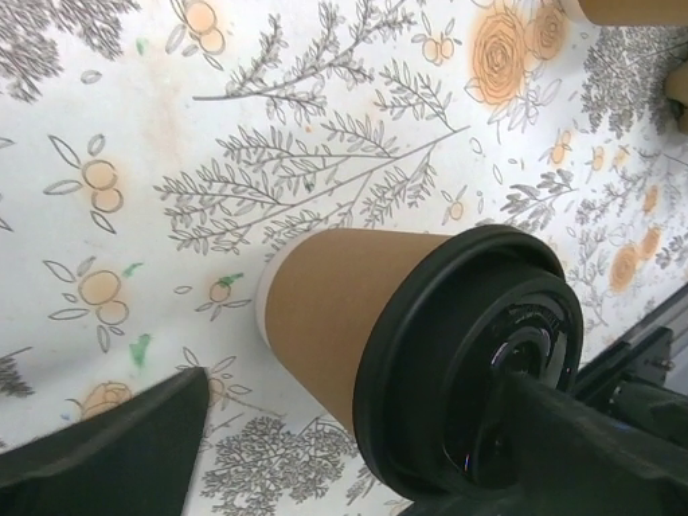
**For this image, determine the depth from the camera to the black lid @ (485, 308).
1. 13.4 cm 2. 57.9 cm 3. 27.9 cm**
1

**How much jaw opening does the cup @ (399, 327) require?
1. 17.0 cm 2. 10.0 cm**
2

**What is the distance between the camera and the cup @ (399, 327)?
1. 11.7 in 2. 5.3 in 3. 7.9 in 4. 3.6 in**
2

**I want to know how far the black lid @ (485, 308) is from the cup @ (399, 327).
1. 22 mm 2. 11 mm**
1

